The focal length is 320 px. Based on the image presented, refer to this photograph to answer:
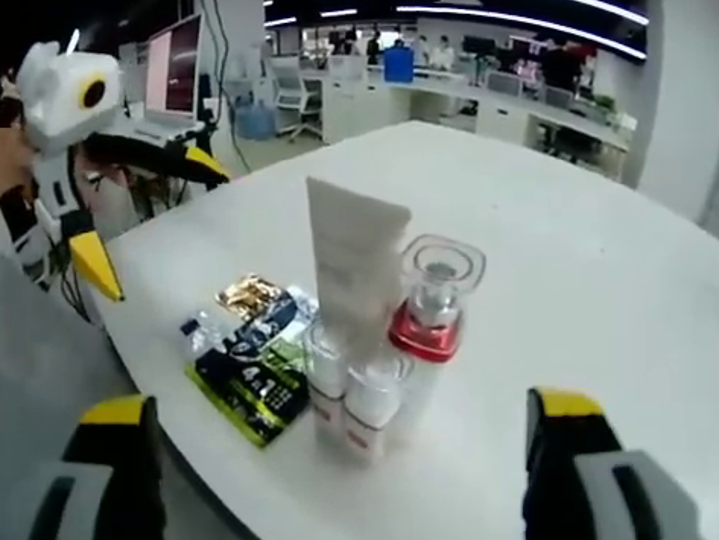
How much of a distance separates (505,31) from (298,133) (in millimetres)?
3547

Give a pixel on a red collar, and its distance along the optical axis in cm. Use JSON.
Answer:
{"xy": [430, 320], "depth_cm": 15.1}

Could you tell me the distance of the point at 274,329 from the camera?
1.022 ft

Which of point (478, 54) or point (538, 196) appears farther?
point (478, 54)

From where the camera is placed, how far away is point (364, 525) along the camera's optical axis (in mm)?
170

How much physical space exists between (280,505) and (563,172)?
38.67 inches

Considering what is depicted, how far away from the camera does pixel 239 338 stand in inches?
11.81

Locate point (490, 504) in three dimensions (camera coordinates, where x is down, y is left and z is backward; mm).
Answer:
(176, -100, -177)

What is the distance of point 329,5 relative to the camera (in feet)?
13.362

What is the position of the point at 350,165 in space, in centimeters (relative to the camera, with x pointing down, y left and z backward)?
(-23.7, 1.9, -69.6)

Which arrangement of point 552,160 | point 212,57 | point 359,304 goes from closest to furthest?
1. point 359,304
2. point 552,160
3. point 212,57

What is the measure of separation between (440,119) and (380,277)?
348.1 centimetres

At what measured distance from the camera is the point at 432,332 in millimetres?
153

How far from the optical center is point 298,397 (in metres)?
0.252

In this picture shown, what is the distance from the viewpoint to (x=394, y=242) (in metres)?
0.143

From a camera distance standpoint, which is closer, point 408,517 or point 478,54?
point 408,517

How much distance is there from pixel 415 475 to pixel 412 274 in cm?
16.4

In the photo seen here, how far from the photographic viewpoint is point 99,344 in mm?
276
